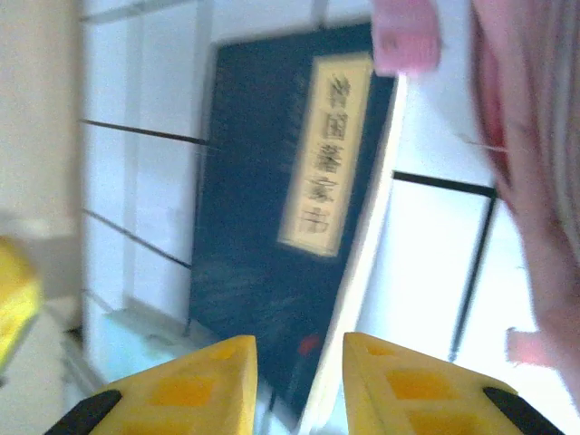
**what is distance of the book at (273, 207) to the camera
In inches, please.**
That's 8.4 inches.

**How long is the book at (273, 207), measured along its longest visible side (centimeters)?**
20.4 centimeters or so.

